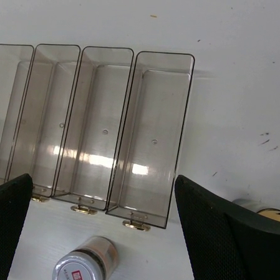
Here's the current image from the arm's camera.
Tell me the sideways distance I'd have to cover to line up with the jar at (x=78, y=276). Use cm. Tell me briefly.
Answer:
3.3 cm left, roughly.
